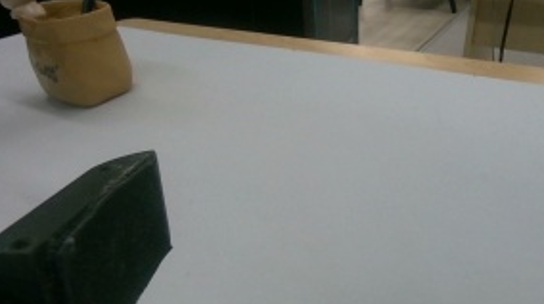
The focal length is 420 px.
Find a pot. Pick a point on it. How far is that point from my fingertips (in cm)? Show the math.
Where the fingertips would meet: pixel (367, 209), depth ≈ 11.2 cm
Pot: pixel (77, 58), depth ≈ 34.7 cm
Forward = object depth − fingertip depth = 34.7 − 11.2 = 23.5 cm
Right of the fingertips ≈ -22.5 cm
Down from the fingertips ≈ -11.0 cm
Total distance = √(forward² + right² + down²) = √(23.5² + (-22.5)² + (-11.0)²) = 34.3 cm
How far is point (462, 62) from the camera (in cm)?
47.9
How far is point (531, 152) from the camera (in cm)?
28.5
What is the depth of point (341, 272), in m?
0.206
